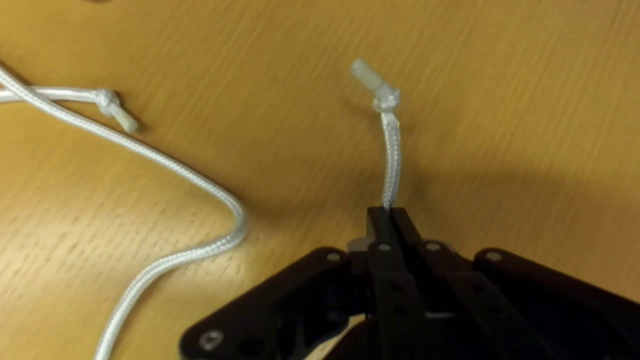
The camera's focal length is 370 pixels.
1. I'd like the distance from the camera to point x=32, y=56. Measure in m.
0.186 m
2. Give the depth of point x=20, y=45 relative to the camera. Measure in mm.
186 mm
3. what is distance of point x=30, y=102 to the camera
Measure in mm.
180 mm
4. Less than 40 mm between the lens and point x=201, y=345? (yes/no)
no
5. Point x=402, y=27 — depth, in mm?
212 mm
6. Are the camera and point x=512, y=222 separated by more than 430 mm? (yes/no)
no
